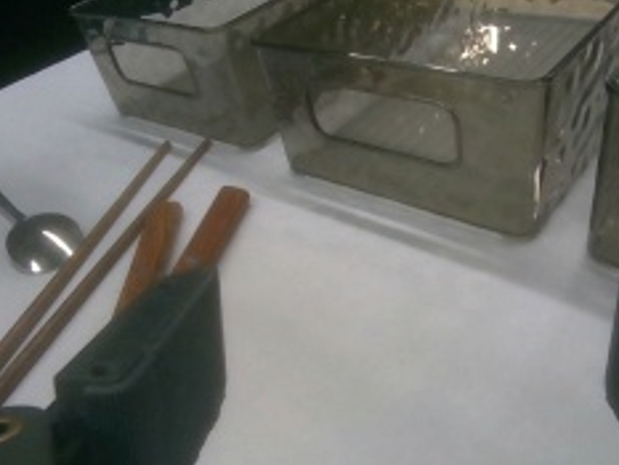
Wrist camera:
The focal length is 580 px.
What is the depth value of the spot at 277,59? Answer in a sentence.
The z-distance from the camera to the spot at 277,59 is 28.7 centimeters.
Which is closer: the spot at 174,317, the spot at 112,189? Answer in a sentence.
Between the spot at 174,317 and the spot at 112,189, the lens is nearest to the spot at 174,317.
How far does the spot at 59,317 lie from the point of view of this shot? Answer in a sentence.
The spot at 59,317 appears at a camera distance of 27.5 centimeters.
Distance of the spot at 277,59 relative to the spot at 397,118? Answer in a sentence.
The real-world distance between the spot at 397,118 and the spot at 277,59 is approximately 6.4 centimeters.
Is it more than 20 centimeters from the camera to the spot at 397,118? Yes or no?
Yes
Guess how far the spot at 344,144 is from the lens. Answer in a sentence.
Along the camera's viewing axis, the spot at 344,144 is 29.2 centimeters out.
